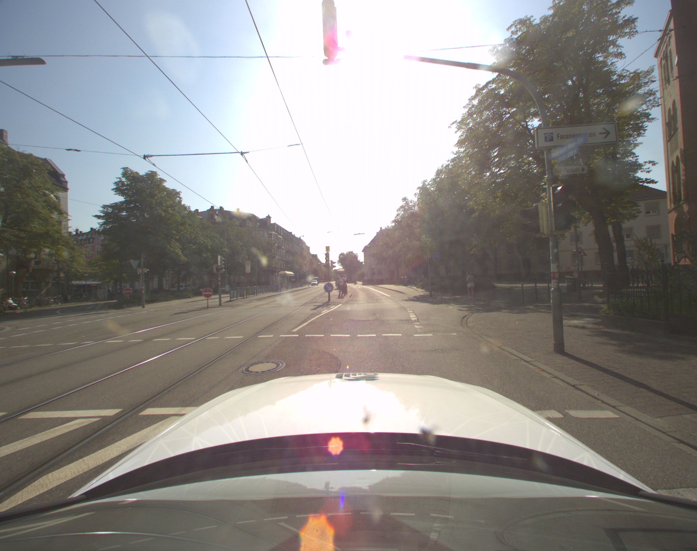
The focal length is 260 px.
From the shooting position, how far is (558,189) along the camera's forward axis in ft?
15.8

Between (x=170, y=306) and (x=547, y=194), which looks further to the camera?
(x=170, y=306)

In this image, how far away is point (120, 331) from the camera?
9.14 m

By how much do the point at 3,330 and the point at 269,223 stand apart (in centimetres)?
6220

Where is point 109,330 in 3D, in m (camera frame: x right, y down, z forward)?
(-8.90, 2.04, 9.53)

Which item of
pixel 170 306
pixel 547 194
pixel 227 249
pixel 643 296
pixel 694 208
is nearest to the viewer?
pixel 547 194

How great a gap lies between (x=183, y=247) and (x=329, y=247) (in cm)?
2497

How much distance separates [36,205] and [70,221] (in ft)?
44.2

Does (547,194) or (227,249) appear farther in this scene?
(227,249)

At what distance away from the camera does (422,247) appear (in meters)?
25.0

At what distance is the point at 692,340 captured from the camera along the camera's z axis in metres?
4.72

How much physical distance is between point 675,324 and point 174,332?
1254cm

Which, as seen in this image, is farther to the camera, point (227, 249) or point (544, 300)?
point (227, 249)

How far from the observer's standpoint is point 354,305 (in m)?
15.1

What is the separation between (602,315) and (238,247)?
44260mm

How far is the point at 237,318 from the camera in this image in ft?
36.5

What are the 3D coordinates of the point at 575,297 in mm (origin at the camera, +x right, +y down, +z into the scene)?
(11017, 1159, 12950)

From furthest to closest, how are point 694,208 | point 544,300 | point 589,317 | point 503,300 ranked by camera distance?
point 503,300, point 544,300, point 694,208, point 589,317

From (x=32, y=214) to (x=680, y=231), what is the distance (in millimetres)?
40714

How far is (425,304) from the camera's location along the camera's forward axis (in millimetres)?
14001

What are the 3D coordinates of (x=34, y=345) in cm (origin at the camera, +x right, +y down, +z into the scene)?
(-924, 206, 755)

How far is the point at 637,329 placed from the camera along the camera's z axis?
18.4ft

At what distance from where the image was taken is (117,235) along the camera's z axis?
25.1 metres
